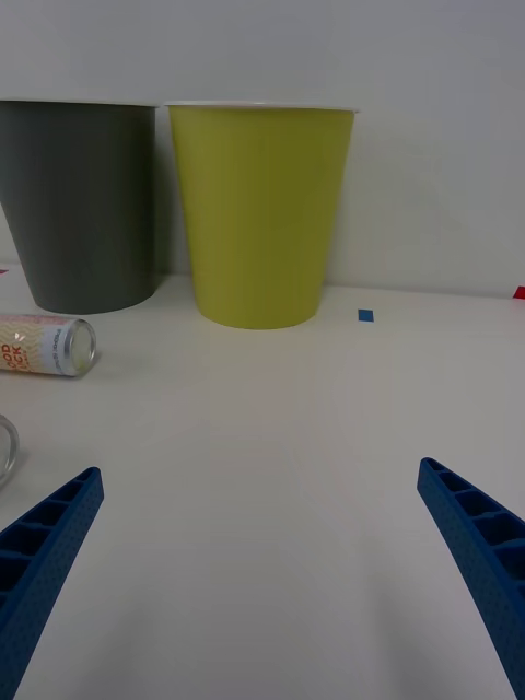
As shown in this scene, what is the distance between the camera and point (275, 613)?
21.3cm

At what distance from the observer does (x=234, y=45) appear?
50.9 cm

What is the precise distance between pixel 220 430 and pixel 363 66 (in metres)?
0.461

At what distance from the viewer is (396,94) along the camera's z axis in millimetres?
515

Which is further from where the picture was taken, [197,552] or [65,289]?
[65,289]

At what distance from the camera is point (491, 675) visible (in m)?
0.192

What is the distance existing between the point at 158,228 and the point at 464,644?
0.591 metres

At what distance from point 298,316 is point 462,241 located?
0.273 metres

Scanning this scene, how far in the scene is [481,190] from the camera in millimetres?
559

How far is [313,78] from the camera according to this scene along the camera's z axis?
20.34 inches

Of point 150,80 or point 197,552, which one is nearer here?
point 197,552

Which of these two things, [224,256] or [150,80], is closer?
[224,256]

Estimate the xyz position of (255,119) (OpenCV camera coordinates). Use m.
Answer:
(-0.005, -0.204, 0.377)

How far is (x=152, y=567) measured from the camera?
0.233 metres

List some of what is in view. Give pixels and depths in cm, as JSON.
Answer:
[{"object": "gray bin", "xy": [82, 208], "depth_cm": 45.7}, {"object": "light green bin", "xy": [259, 219], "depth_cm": 43.2}]

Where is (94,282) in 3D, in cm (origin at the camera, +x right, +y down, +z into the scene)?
(-19.8, -8.1, 50.9)

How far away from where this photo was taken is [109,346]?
45.5 cm

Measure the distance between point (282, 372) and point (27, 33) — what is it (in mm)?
529
